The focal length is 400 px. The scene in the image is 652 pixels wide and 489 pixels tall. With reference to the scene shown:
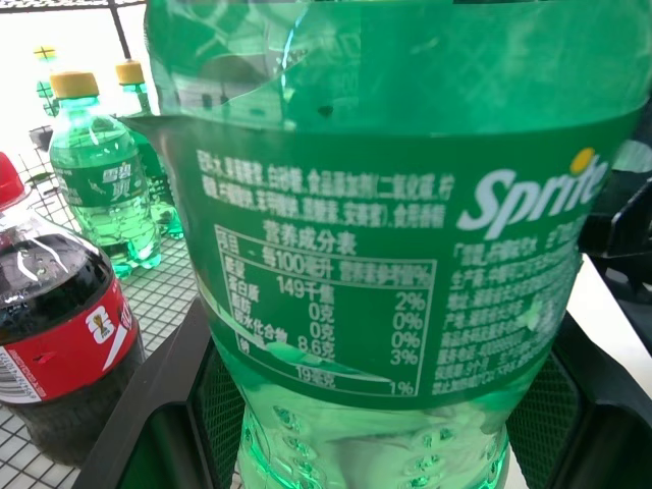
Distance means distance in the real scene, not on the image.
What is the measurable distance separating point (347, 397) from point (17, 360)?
0.16m

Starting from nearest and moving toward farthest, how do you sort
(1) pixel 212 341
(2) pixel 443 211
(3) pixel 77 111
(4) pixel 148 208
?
(2) pixel 443 211, (1) pixel 212 341, (3) pixel 77 111, (4) pixel 148 208

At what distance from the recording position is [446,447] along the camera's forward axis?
60mm

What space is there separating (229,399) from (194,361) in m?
0.01

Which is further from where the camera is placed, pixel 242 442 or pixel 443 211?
pixel 242 442

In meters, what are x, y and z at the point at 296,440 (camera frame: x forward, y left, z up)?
(0.061, 0.004, -0.030)

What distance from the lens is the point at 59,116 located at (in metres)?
0.29

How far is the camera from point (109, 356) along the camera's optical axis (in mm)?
176

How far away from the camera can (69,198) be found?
11.61 inches

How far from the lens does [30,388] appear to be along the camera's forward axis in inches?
6.28

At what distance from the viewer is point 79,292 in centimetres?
16.3

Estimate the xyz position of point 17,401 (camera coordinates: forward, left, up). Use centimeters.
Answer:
(16.4, 12.7, -6.4)

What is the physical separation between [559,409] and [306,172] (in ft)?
0.17

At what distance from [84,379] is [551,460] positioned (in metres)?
0.17

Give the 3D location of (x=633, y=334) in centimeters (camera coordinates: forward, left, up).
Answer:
(30.8, -23.6, -6.8)

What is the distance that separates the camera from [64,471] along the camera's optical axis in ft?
0.69

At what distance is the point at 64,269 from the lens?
162 mm

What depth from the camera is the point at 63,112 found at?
0.932 ft

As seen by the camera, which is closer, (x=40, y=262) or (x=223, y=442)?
(x=223, y=442)

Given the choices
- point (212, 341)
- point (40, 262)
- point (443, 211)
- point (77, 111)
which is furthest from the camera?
point (77, 111)

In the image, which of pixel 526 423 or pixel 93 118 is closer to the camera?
pixel 526 423

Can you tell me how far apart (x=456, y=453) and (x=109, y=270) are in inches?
6.76
